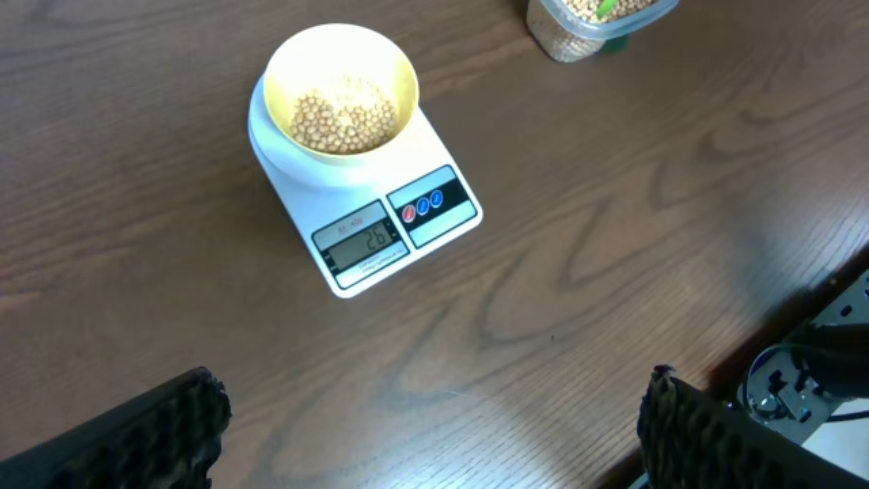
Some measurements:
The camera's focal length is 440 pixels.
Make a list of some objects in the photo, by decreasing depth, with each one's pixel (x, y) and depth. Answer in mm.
1. clear plastic container: [564, 35]; 443 mm
2. white digital kitchen scale: [360, 226]; 378 mm
3. yellow bowl: [318, 56]; 367 mm

